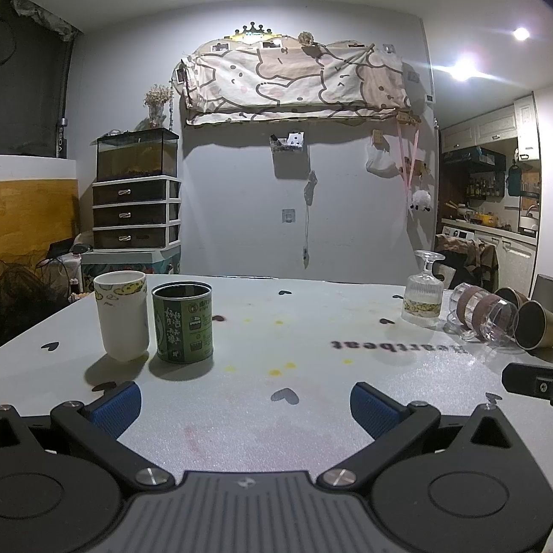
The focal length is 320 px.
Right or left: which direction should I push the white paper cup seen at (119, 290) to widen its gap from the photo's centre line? left
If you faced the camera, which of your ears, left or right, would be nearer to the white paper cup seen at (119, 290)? right
